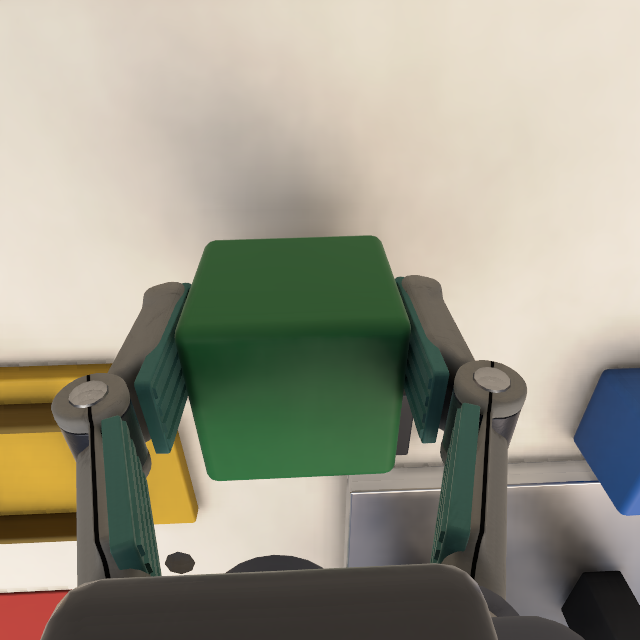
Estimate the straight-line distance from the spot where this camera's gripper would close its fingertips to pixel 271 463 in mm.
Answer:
40

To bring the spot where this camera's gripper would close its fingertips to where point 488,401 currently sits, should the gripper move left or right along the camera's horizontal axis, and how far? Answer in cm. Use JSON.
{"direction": "right", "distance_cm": 4.2}

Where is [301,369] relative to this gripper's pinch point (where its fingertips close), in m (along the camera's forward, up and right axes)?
(-0.016, -0.009, 0.002)

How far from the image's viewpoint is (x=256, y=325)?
115 mm

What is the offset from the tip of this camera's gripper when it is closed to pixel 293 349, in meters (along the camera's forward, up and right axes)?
(-0.020, -0.003, 0.001)

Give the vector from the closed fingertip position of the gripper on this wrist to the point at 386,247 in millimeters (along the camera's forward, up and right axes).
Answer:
(76, 37, 38)

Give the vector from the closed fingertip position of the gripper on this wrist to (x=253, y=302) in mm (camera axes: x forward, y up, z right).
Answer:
(-13, 9, -10)

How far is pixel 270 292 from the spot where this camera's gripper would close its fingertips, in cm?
1.6

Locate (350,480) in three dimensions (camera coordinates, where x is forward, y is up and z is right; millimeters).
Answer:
(294, -101, 19)

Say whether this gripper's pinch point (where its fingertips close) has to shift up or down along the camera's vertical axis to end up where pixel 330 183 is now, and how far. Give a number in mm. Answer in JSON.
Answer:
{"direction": "up", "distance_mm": 61}

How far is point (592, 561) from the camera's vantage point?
0.346 metres

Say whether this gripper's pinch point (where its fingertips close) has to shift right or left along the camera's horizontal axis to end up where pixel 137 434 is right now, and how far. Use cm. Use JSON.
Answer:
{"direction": "left", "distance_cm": 3.4}

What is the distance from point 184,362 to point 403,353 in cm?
5.6

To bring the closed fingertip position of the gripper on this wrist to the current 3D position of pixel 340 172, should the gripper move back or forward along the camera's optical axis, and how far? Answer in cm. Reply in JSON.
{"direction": "forward", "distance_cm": 5.6}

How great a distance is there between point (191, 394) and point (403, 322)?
59 millimetres

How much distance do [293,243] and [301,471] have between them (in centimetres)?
7.2

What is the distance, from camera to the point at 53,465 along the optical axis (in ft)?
0.883

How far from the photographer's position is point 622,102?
0.181 meters

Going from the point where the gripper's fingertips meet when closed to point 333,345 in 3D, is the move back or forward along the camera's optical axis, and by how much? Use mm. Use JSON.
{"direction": "back", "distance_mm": 20}

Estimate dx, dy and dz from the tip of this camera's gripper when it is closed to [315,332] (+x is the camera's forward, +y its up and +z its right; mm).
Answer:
(-22, 1, 6)
